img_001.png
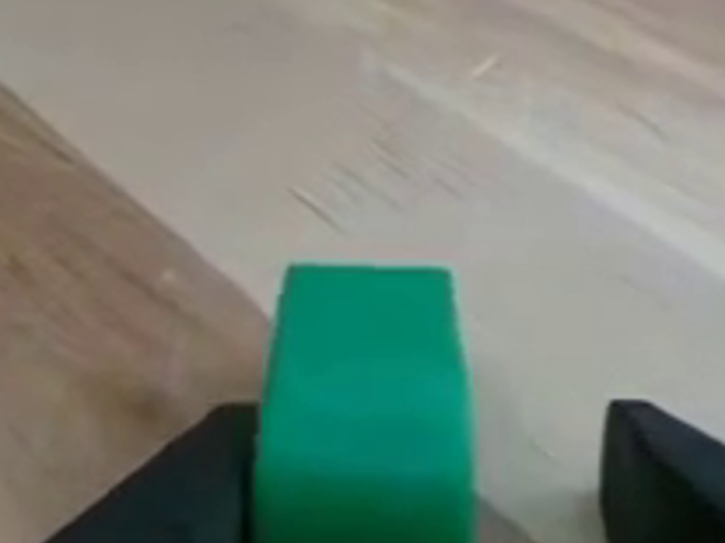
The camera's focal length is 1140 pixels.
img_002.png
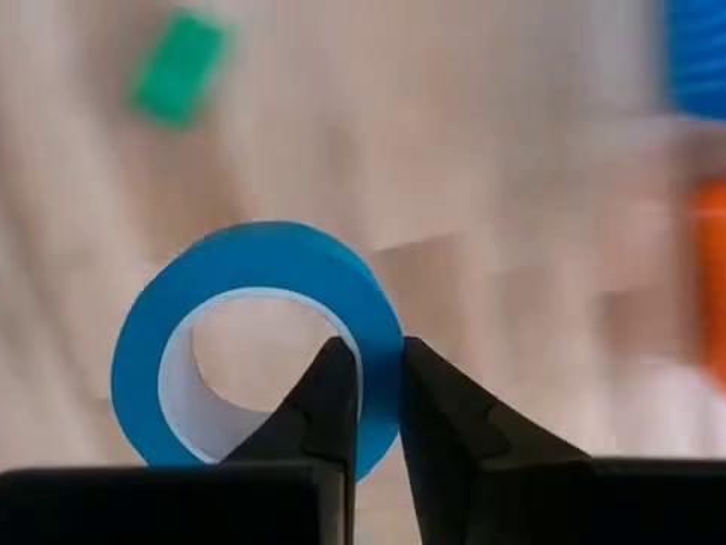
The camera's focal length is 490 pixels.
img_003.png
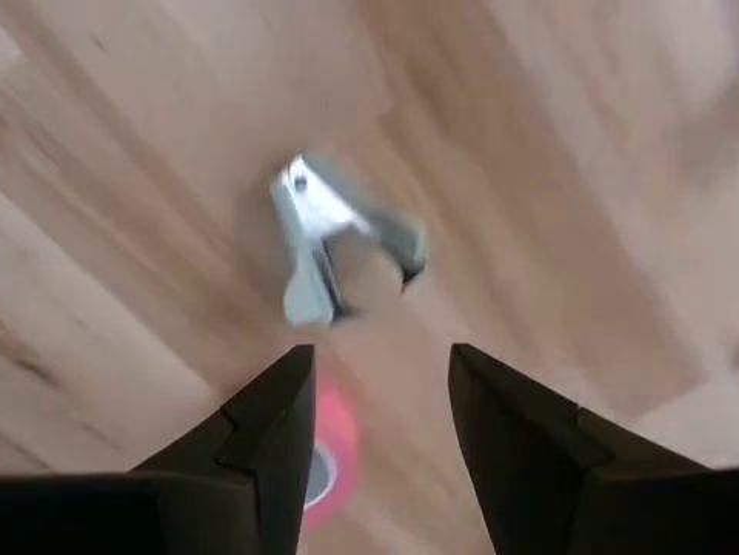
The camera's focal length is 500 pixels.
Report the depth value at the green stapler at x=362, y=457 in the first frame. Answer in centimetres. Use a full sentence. The range from the camera to the green stapler at x=362, y=457 in the first frame is 8.7 centimetres.
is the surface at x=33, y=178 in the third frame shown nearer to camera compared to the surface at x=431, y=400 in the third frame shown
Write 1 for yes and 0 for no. 1
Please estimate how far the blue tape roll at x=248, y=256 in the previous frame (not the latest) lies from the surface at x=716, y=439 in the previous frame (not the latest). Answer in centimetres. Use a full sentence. Measured in 3D, the distance from the blue tape roll at x=248, y=256 in the previous frame (not the latest) to the surface at x=716, y=439 in the previous frame (not the latest) is 26.5 centimetres.
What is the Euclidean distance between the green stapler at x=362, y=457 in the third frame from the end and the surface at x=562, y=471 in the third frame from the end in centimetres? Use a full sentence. The vector from the green stapler at x=362, y=457 in the third frame from the end to the surface at x=562, y=471 in the third frame from the end has a length of 3.2 centimetres.
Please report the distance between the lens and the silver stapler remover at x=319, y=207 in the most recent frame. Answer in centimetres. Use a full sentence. The distance between the lens and the silver stapler remover at x=319, y=207 in the most recent frame is 17.0 centimetres.
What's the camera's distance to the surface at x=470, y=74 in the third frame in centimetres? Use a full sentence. The camera is separated from the surface at x=470, y=74 in the third frame by 16.1 centimetres.
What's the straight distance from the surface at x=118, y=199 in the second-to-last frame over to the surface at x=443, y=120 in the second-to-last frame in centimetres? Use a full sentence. Going straight from the surface at x=118, y=199 in the second-to-last frame to the surface at x=443, y=120 in the second-to-last frame covers 12.2 centimetres.
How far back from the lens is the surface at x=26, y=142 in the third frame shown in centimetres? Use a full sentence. The surface at x=26, y=142 in the third frame shown sits 16.1 centimetres from the camera.
